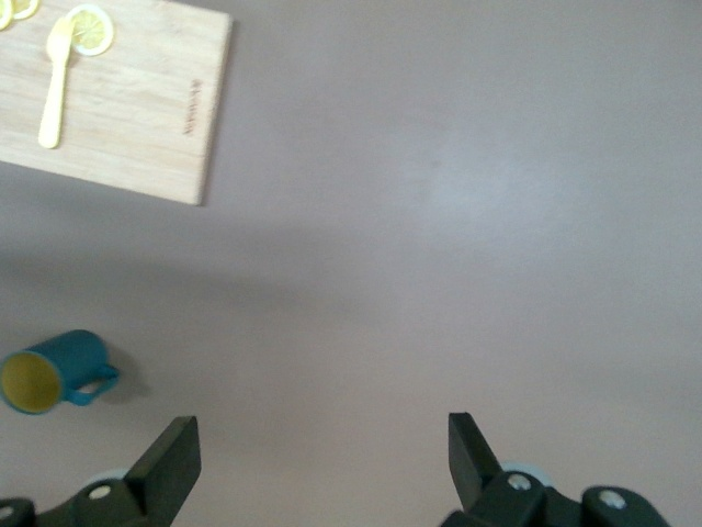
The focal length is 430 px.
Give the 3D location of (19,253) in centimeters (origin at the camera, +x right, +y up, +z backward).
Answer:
(-46.4, 1.7, -58.3)

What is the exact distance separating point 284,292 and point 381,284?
0.13m

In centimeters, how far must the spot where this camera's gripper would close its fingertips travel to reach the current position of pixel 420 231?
41.2

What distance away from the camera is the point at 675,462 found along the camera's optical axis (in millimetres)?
583

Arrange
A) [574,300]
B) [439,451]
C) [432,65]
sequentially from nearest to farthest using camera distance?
1. [432,65]
2. [574,300]
3. [439,451]

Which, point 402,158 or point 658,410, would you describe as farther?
point 658,410

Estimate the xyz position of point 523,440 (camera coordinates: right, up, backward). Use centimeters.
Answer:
(23.8, -24.5, -59.0)

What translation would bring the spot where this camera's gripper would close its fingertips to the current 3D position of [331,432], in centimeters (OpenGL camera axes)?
(-2.0, -17.8, -43.9)

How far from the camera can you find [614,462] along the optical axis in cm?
58.8

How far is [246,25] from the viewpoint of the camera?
52.0cm

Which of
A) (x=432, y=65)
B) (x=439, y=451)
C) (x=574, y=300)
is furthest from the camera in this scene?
(x=439, y=451)

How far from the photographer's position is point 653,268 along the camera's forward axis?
542 mm

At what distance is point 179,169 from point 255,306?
0.664 ft

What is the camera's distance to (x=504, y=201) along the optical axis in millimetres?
538

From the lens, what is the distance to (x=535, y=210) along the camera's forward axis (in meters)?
0.54

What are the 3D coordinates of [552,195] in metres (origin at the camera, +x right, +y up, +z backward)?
(0.251, 0.087, -0.534)

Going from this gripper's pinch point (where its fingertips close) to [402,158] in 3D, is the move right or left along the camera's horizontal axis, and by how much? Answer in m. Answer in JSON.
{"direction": "right", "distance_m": 0.072}

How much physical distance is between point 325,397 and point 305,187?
0.956ft

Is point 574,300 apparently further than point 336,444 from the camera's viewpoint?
No

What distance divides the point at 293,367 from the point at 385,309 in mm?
153

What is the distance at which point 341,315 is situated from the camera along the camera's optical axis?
574 millimetres

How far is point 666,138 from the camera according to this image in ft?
1.69

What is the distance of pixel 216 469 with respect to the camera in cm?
62.2

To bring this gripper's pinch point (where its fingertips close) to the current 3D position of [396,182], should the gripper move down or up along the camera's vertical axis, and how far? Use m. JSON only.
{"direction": "up", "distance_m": 0.165}

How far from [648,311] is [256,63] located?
59.7 cm

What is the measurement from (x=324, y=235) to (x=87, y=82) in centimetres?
34.8

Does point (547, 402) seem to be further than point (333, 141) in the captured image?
Yes
